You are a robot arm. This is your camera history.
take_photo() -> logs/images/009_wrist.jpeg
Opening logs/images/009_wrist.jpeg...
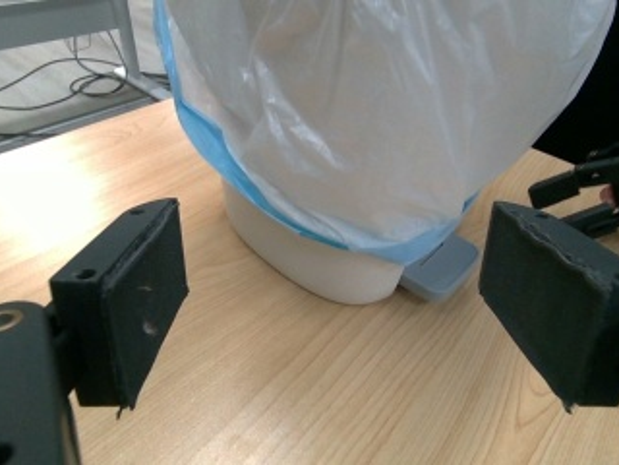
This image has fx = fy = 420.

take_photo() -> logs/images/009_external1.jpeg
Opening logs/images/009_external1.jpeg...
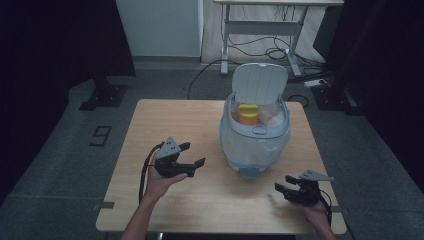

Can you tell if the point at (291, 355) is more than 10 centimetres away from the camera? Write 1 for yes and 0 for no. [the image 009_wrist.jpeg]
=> 1
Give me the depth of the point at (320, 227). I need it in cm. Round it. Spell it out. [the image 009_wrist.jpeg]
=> Twenty-four centimetres
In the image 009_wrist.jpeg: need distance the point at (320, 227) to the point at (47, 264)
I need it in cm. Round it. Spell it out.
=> Twenty-two centimetres
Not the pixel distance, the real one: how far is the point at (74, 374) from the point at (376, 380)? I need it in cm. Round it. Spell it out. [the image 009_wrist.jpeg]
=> Twenty-two centimetres
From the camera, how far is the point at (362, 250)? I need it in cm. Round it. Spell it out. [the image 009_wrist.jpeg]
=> Twenty-five centimetres
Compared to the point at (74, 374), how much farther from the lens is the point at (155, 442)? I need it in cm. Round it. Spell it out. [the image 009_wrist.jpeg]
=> Sixteen centimetres
